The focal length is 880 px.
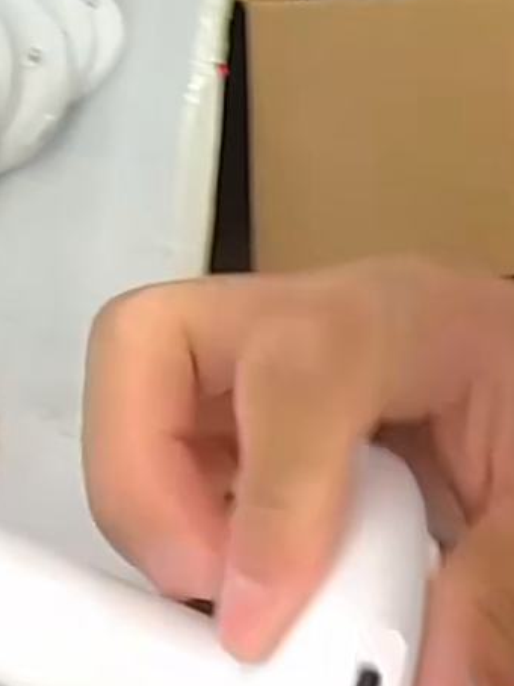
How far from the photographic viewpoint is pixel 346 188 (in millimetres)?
570

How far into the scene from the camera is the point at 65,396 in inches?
16.22

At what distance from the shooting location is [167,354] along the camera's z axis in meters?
0.145

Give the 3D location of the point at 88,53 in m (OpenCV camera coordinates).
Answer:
(-0.095, -0.163, 0.478)

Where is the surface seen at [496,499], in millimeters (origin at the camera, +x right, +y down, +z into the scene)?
(43, 27, 161)

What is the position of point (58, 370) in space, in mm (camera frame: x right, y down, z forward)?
(-92, 12, 413)

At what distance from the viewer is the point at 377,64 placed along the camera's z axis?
525 mm

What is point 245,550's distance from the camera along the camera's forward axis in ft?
0.415

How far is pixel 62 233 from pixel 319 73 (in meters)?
0.202

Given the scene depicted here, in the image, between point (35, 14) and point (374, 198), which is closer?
point (35, 14)

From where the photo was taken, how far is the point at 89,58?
0.477 metres

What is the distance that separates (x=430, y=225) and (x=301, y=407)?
472mm

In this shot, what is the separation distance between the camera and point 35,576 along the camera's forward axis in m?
0.141

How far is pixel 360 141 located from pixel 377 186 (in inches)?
1.29

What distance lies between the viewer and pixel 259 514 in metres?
0.125

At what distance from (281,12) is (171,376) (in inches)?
17.31

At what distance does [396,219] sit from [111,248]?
0.220 m

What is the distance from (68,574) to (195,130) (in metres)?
0.352

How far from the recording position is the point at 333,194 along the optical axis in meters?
0.575
